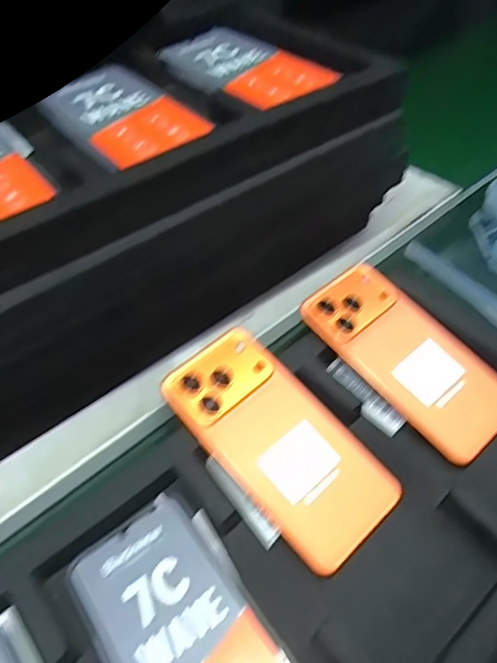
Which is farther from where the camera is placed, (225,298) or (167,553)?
(225,298)

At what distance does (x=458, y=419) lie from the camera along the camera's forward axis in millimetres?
364

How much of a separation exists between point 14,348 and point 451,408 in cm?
32.7

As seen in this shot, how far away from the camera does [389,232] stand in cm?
49.2

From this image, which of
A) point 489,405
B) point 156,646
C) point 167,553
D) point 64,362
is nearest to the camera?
point 156,646

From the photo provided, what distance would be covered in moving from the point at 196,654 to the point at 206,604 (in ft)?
0.081

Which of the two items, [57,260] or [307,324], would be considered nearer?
[57,260]

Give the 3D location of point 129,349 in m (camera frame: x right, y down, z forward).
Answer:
(-0.103, 0.015, 0.451)

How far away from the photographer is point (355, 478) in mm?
338

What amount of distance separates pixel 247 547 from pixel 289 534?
3.0 cm

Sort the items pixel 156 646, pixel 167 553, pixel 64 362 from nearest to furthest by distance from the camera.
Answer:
1. pixel 156 646
2. pixel 167 553
3. pixel 64 362

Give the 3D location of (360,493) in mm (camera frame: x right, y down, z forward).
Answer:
(72, 104, 335)

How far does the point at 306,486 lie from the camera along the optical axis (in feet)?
1.089

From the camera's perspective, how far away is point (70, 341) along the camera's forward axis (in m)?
0.427

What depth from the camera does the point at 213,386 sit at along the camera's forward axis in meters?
0.359

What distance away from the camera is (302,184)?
1.313ft

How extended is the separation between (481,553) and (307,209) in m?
0.268

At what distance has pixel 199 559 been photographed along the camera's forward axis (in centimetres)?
31.3

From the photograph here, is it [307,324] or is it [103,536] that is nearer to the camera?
[103,536]

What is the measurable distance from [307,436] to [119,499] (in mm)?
129

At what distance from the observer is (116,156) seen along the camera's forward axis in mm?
344

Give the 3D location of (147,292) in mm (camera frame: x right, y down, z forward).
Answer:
(-87, -34, 445)

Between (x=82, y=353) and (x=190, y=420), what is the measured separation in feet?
0.451
